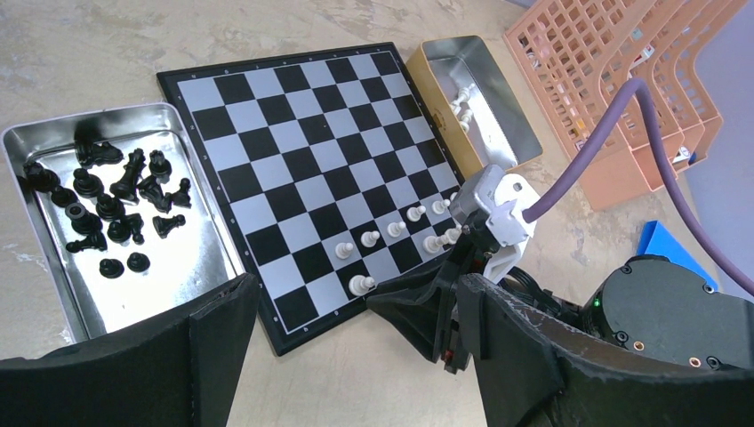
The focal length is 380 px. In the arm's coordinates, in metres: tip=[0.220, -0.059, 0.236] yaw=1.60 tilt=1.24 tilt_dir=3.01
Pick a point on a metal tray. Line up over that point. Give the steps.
Metal tray: pixel (195, 258)
Going straight down, the gripper lands at: (271, 327)
Gap right in the picture ≈ -0.069 m
Gap up in the picture ≈ 0.056 m
Picture right, in the arm's axes = (cos(yaw), sin(yaw)) = (cos(1.60), sin(1.60)) = (-0.029, 1.000)
Picture up, in the arm's axes = (-sin(yaw), cos(yaw)) = (-1.000, -0.029)
Move = gap right · picture right + gap up · picture up = -0.069 · (-0.029, 1.000) + 0.056 · (-1.000, -0.029) = (-0.054, -0.071) m
New position = tip + move = (0.220, -0.059) + (-0.054, -0.071) = (0.166, -0.130) m
Distance to move = √((-0.054)² + (-0.071)²) = 0.089 m
Lined up already (within 0.02 m)? 0.089 ≥ 0.02, so no
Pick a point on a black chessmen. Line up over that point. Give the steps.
Black chessmen: pixel (124, 187)
Going straight down, the gripper lands at: (271, 327)
Gap right in the picture ≈ -0.131 m
Gap up in the picture ≈ 0.105 m
Picture right, in the arm's axes = (cos(yaw), sin(yaw)) = (cos(1.60), sin(1.60)) = (-0.029, 1.000)
Picture up, in the arm's axes = (-sin(yaw), cos(yaw)) = (-1.000, -0.029)
Move = gap right · picture right + gap up · picture up = -0.131 · (-0.029, 1.000) + 0.105 · (-1.000, -0.029) = (-0.101, -0.134) m
New position = tip + move = (0.220, -0.059) + (-0.101, -0.134) = (0.119, -0.193) m
Distance to move = √((-0.101)² + (-0.134)²) = 0.168 m
Lined up already (within 0.02 m)? 0.168 ≥ 0.02, so no
